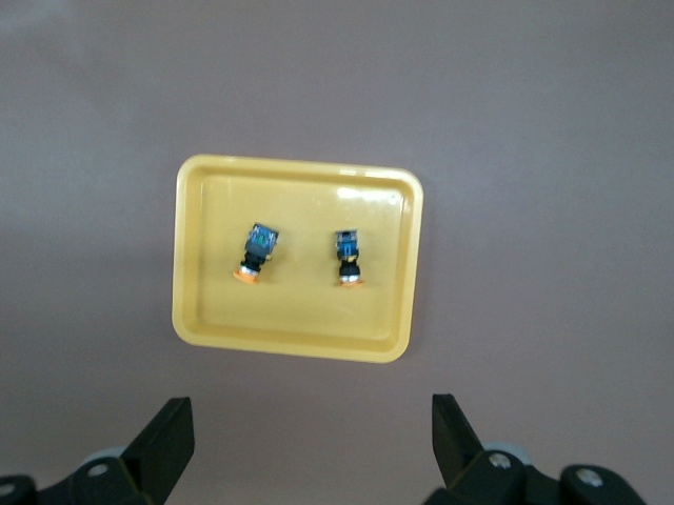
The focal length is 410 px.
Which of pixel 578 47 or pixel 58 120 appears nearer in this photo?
pixel 578 47

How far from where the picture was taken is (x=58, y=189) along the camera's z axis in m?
0.590

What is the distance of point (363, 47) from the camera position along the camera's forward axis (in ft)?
1.785

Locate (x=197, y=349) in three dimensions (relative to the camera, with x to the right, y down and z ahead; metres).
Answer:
(-0.210, 0.142, 0.601)

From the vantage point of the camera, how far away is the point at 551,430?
0.580 m

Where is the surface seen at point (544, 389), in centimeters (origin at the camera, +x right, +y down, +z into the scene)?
(29.2, 19.3, 57.5)

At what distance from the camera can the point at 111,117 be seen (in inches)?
22.61

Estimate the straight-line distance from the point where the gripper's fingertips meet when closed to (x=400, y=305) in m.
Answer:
0.406

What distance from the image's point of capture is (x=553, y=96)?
53.5cm

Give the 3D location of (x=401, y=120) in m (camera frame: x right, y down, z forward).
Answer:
(0.084, -0.181, 0.551)

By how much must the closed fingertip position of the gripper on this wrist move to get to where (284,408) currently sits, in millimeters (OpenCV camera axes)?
(-70, 169, 438)

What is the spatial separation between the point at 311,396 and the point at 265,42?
503 millimetres

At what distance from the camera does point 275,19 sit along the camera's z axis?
0.547 meters

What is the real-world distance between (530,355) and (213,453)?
0.490 m

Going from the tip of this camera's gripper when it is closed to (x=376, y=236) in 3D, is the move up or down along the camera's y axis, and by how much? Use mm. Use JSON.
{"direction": "up", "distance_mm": 85}

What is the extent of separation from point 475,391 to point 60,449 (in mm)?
642

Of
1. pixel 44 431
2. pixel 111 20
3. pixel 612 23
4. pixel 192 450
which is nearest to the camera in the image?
pixel 192 450

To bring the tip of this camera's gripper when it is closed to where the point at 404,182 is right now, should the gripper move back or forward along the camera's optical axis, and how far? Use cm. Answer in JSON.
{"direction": "forward", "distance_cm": 37.3}

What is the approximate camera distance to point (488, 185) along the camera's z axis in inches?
21.73

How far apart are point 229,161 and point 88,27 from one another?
0.912ft

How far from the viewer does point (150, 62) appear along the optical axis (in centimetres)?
56.3

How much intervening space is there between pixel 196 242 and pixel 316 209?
0.177 m

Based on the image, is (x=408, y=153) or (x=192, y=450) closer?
(x=192, y=450)

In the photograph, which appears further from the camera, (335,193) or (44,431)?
(44,431)

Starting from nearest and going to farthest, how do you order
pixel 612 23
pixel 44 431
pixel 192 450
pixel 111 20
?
pixel 192 450 < pixel 612 23 < pixel 111 20 < pixel 44 431

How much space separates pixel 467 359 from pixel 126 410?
0.516 m

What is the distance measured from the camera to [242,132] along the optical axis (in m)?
0.565
